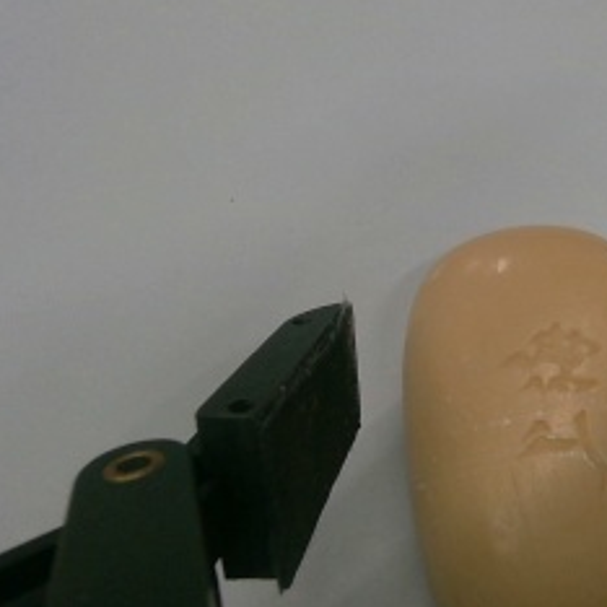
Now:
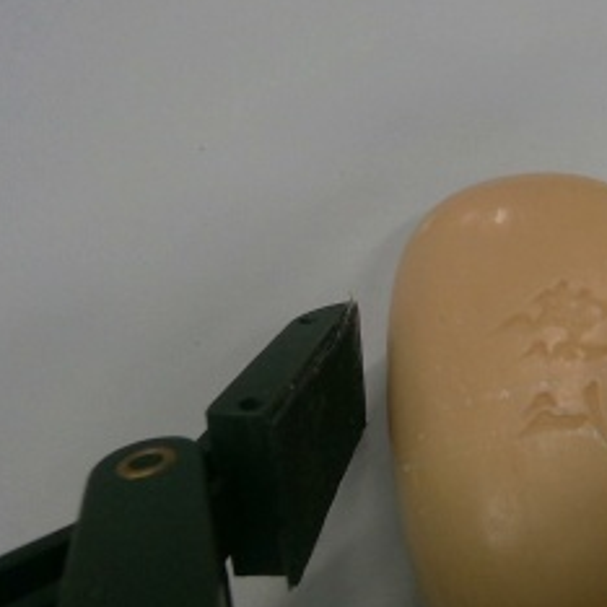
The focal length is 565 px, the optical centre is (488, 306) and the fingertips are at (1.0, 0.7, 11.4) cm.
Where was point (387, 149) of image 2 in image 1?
[396, 198]
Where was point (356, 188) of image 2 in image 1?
[369, 234]
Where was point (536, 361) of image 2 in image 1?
[533, 392]
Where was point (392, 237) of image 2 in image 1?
[403, 281]
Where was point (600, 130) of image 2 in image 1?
[590, 184]
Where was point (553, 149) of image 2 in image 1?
[548, 200]
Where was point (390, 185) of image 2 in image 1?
[399, 232]
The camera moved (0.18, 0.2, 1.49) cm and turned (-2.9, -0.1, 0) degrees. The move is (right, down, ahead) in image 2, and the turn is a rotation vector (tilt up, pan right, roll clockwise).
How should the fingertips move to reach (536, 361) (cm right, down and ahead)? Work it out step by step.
Same point in image 1: (533, 392)
Lens distortion: small
With the camera's turn undone = (533, 392) rotated by (2.9, 0.1, 0) degrees = (534, 363)
Parallax in x = 534 − 536 = -2 px, too small to triangulate
Estimated depth ≈ 8.9 cm
Right of the camera = (x − centre x) × depth ÷ focal length = (536 − 488) × 8.9 ÷ 565 = 0.8 cm
Down from the camera = (y − centre y) × depth ÷ focal length = (361 − 306) × 8.9 ÷ 565 = 0.9 cm
From the fingertips = (right, down, depth) − fingertips = (0.8, 0.9, 8.9) − (1.0, 0.7, 11.4) = (-0.2, 0.2, -2.5) cm
Would closing now pinch that exact spot? yes
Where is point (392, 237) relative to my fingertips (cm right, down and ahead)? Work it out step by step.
Same point in image 1: (403, 281)
Lens distortion: small
With the camera's turn undone = (403, 281) rotated by (2.9, 0.1, 0) degrees = (404, 252)
Parallax in y = 252 − 237 = 15 px
Pixels from centre = 252 − 306 = -54 px
Depth = (focal length × move down − pixels from centre × move ahead) ÷ parallax = (565 × 0.2 − (-54) × 1.49) ÷ 15 = (113 − (-80.46)) ÷ 15 = 193.46 ÷ 15 = 12.9 cm
Right of the camera = (x − centre x) × depth ÷ focal length = (392 − 488) × 12.9 ÷ 565 = -2.2 cm
Down from the camera = (y − centre y) × depth ÷ focal length = (237 − 306) × 12.9 ÷ 565 = -1.6 cm
From the fingertips = (right, down, depth) − fingertips = (-2.2, -1.6, 12.9) − (1.0, 0.7, 11.4) = (-3.2, -2.3, 1.5) cm
Would closing now pinch that exact spot? no
